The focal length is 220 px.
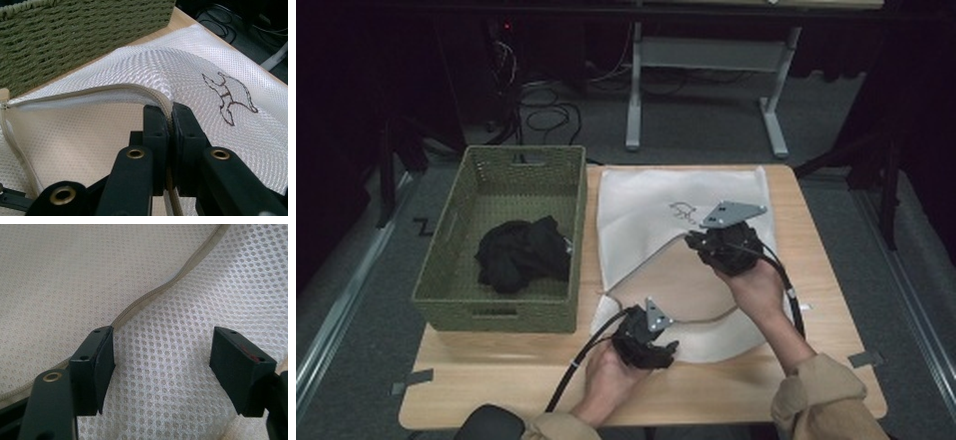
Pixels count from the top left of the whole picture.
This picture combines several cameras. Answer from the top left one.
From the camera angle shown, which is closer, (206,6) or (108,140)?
(108,140)

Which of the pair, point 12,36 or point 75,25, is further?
point 75,25

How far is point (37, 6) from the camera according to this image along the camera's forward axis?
0.23 m

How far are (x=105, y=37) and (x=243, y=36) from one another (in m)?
1.58

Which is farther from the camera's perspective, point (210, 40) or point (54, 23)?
point (210, 40)

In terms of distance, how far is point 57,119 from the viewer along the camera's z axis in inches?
10.78

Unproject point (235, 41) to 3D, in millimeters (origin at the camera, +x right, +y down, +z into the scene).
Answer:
(668, -486, 1575)

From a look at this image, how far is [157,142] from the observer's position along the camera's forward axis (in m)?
0.08

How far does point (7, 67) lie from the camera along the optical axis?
9.83 inches

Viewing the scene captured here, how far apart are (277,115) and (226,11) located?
5.584 feet

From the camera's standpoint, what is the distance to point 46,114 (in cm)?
27.1

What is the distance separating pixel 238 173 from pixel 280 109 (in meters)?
0.34

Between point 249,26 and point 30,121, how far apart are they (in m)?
1.78

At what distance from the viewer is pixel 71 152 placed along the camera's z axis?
0.26 meters

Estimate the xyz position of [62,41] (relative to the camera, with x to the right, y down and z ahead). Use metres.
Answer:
(-0.105, -0.085, 0.280)

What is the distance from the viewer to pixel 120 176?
0.205 feet

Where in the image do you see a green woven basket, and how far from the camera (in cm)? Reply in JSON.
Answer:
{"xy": [59, 48], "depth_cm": 28.4}

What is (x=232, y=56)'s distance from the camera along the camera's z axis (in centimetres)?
38.8
